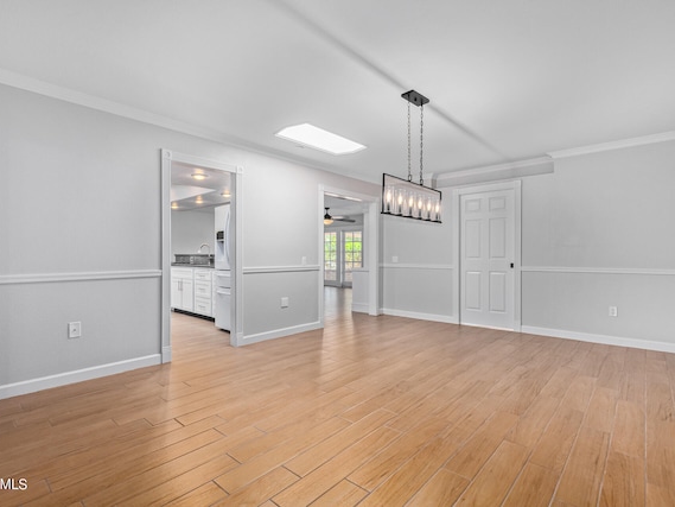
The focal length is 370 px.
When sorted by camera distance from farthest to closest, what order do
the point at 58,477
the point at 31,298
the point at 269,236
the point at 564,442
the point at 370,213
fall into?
the point at 370,213 → the point at 269,236 → the point at 31,298 → the point at 564,442 → the point at 58,477

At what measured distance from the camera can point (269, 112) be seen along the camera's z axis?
352 cm

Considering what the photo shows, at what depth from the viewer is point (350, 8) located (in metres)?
2.06

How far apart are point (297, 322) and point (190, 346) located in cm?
144

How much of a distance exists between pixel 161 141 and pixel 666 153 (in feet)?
18.4

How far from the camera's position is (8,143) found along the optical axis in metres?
2.76

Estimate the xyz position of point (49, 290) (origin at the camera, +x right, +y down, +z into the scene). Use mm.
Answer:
(-2398, 305, 2957)

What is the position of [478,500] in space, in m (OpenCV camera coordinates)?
(0.64, 1.12, 1.70)

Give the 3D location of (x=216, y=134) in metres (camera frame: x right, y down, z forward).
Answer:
(-1.37, -1.34, 4.10)

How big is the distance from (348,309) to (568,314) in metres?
3.86

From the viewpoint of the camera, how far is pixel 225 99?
3.24 metres

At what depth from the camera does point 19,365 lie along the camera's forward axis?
2.81 meters

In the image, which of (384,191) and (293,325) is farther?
(293,325)

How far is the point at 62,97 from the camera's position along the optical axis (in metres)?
2.99

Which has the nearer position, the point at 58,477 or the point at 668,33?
the point at 58,477

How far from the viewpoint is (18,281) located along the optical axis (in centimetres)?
279

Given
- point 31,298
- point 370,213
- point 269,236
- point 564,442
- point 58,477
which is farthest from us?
point 370,213

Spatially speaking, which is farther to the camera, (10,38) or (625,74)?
(625,74)

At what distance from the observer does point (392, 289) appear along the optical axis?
678cm

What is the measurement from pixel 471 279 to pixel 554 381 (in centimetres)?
271

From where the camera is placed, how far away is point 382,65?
271 cm

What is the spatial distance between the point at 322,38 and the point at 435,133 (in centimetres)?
226

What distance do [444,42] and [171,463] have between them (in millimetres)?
2992
